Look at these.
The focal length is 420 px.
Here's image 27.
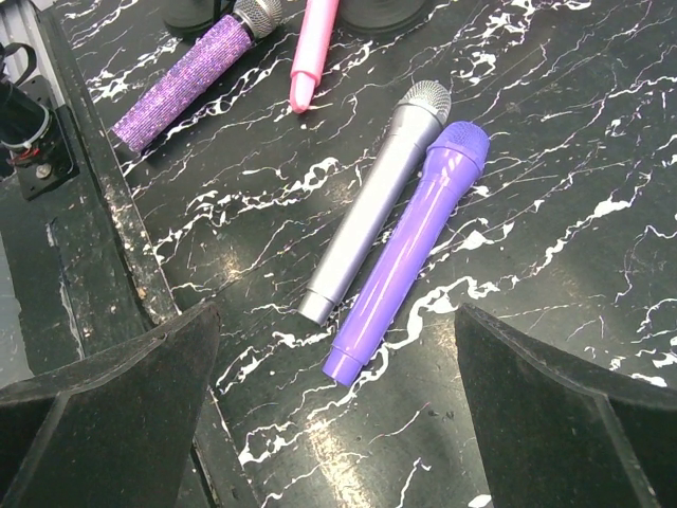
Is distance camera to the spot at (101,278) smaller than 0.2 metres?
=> No.
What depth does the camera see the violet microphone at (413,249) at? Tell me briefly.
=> Somewhere near 0.321 metres.
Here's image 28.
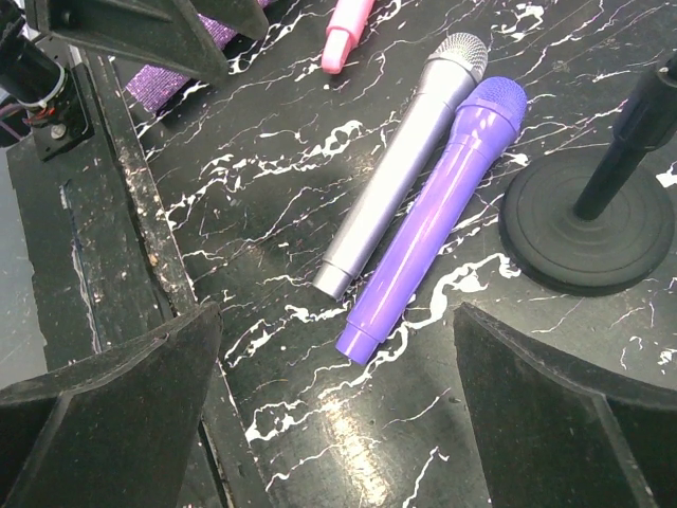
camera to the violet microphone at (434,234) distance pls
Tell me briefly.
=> Around 0.290 metres.
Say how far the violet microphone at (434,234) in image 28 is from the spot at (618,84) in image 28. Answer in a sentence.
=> The distance is about 0.199 metres.
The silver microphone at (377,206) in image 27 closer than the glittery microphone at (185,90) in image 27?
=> Yes.
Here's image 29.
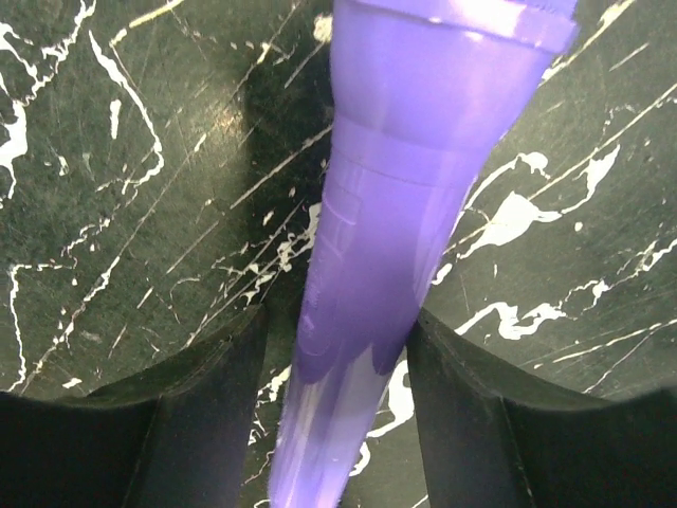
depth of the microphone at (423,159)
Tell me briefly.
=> About 0.083 metres.
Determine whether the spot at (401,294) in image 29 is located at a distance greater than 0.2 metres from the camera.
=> No.
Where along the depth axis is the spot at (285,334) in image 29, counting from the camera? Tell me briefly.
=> Approximately 0.157 metres.
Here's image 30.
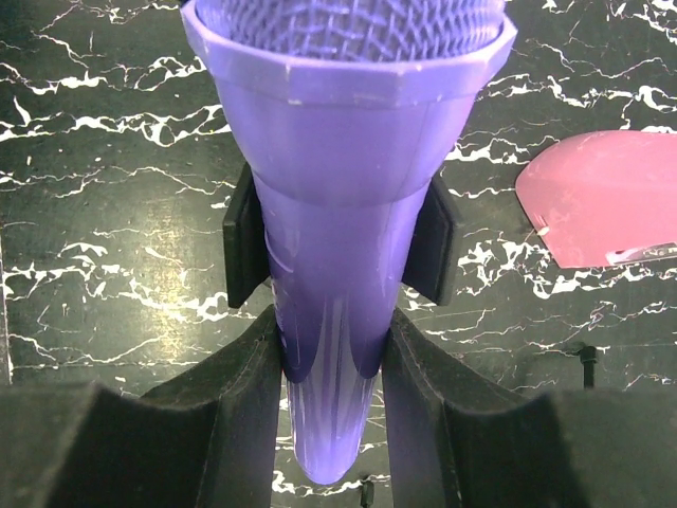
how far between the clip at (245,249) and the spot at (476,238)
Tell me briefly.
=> 0.344 metres or so.
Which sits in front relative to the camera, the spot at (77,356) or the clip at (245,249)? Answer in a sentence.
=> That would be the clip at (245,249).
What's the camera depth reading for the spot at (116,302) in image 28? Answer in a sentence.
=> It's about 0.381 metres away.
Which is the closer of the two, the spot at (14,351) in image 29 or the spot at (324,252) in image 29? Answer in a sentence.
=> The spot at (324,252) in image 29 is closer to the camera.
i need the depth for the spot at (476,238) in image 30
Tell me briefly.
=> 0.403 metres or so.
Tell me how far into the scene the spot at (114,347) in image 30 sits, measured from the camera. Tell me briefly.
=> Maybe 0.365 metres.
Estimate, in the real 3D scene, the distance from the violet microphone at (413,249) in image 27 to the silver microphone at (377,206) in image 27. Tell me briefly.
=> approx 0.049 metres
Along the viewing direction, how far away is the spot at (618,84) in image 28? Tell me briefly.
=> Approximately 0.324 metres.
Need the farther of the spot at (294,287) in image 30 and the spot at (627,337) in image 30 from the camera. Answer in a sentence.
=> The spot at (627,337) in image 30 lies farther out.
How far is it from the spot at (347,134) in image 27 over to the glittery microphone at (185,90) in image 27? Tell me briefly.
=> About 0.191 metres apart.
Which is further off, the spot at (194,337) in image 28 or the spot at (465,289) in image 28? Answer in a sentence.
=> The spot at (465,289) in image 28 is more distant.
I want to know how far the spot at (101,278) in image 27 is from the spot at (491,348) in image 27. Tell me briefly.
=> About 0.418 metres.
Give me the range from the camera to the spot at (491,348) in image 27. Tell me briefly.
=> Roughly 0.113 metres from the viewpoint.
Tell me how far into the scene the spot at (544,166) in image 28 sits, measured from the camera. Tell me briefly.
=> Somewhere near 0.312 metres.
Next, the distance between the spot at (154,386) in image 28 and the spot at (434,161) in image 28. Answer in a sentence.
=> It comes to 0.295 metres.
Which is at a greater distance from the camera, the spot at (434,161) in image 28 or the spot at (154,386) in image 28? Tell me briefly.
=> The spot at (434,161) in image 28, I'd say.
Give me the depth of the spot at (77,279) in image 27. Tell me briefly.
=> Somewhere near 0.424 metres.
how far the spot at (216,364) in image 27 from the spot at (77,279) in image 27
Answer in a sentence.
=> It comes to 0.191 metres.
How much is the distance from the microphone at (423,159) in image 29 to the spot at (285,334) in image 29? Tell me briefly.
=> Somewhere around 0.096 metres.
